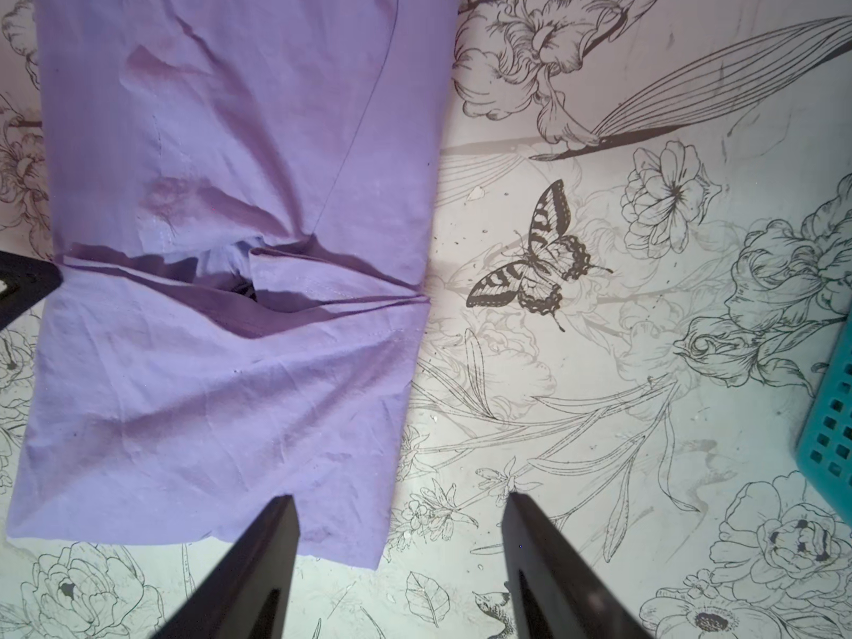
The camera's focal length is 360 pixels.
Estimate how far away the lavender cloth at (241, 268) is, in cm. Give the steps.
True span ≈ 24.1 cm
Edge pixels: (57, 253), (420, 284)
Span in pixels = √((420 − 57)² + (284 − 253)²) = 364 px
Depth = focal length × true span ÷ span in pixels = 360 × 24.1 ÷ 364 = 23.8 cm
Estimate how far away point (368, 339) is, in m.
0.229
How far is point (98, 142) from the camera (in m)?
0.235
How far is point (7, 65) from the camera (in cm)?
24.0
